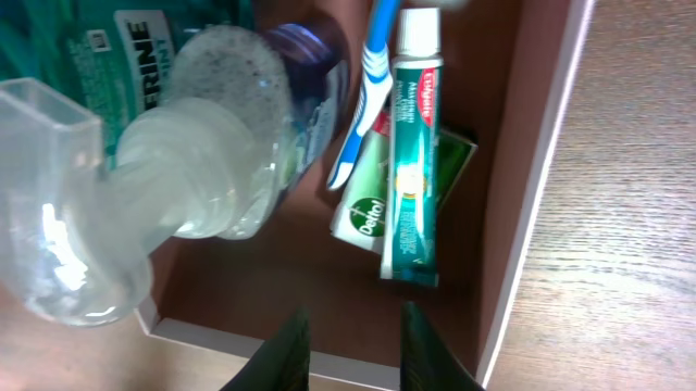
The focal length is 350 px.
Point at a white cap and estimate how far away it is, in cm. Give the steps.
Position in the image: (419, 27)
Endpoints: (399, 32), (439, 32)
Size in the image = 439 - 399 = 40 px
Real size: about 1.8 cm
Distance from the camera = focal length * real size / size in the image = 350 * 1.8 / 40 = 15.8 cm
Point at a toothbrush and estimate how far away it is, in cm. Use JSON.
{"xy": [375, 86], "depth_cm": 16.6}
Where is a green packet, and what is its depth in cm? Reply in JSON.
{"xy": [361, 212], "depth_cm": 20.8}
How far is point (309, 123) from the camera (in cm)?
14.1
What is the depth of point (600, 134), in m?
0.185
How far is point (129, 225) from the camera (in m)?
0.078
